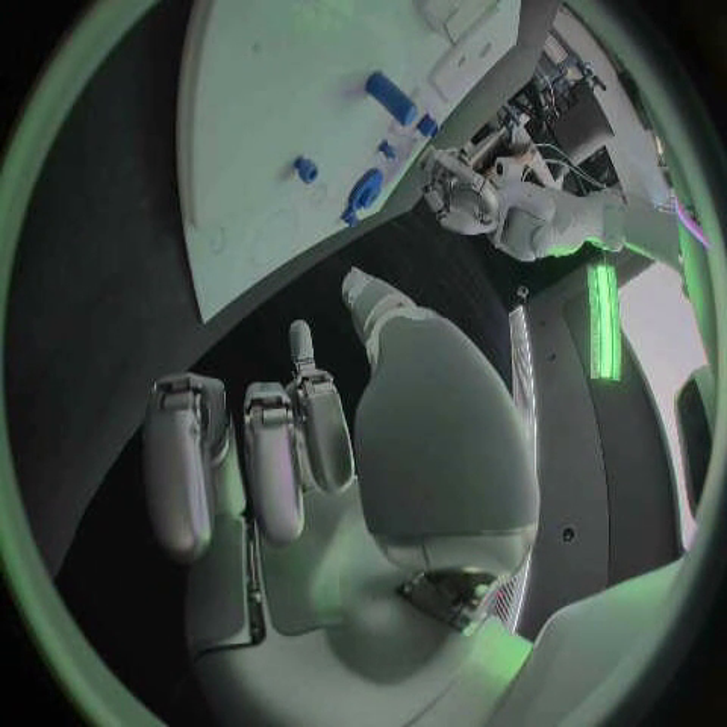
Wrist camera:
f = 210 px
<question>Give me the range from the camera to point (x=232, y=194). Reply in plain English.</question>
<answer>0.099 meters.</answer>
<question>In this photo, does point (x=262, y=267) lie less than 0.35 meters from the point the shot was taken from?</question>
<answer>yes</answer>
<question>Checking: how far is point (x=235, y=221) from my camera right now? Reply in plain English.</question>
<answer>Estimated at 0.121 meters.</answer>
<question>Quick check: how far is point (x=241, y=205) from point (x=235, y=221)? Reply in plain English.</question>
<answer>Estimated: 0.012 meters.</answer>
